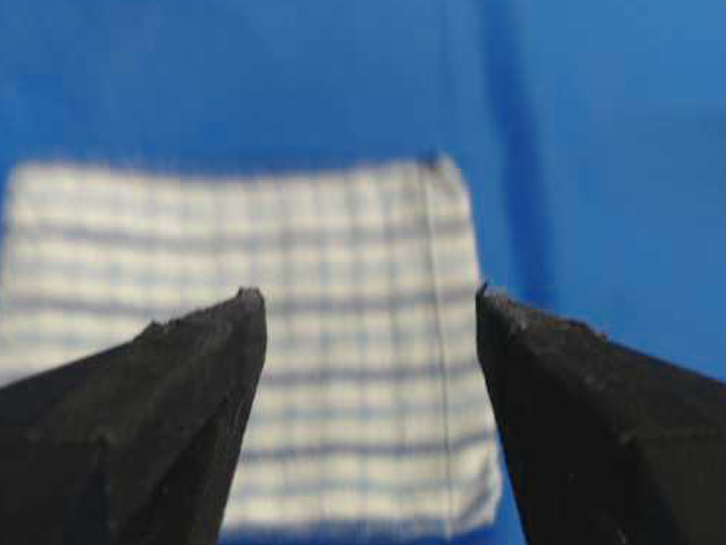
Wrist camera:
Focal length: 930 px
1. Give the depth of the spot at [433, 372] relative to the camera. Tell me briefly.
Estimated at 0.329 m.
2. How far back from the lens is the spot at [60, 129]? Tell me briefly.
Roughly 0.382 m.
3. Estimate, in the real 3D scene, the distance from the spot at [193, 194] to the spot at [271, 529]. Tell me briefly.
Estimated: 0.133 m.
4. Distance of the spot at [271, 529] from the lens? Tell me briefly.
0.304 m from the camera.
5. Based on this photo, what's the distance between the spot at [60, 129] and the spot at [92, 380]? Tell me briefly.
About 0.307 m, straight-line.
